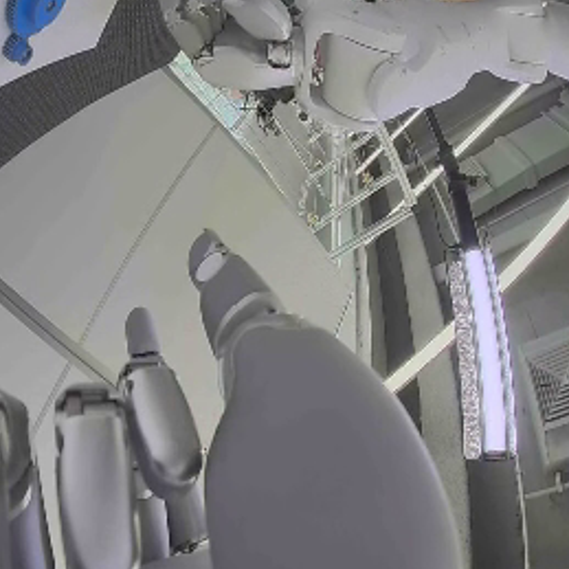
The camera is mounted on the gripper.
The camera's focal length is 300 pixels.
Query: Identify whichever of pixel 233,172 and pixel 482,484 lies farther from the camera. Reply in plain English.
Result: In this photo, of pixel 233,172 and pixel 482,484, the more distant one is pixel 482,484.
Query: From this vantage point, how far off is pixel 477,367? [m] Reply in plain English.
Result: The camera depth at pixel 477,367 is 0.56 m.
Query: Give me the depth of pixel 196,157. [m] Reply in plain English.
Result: Pixel 196,157 appears at a camera distance of 1.16 m.
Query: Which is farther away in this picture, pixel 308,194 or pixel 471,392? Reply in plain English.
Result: Of pixel 308,194 and pixel 471,392, the more distant from the viewpoint is pixel 308,194.
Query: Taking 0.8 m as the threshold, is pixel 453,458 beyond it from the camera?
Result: Yes.
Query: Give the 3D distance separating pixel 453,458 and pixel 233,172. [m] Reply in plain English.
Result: Pixel 233,172 lies at a distance from pixel 453,458 of about 2.11 m.
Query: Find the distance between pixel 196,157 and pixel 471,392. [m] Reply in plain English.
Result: The Euclidean distance from pixel 196,157 to pixel 471,392 measures 1.12 m.
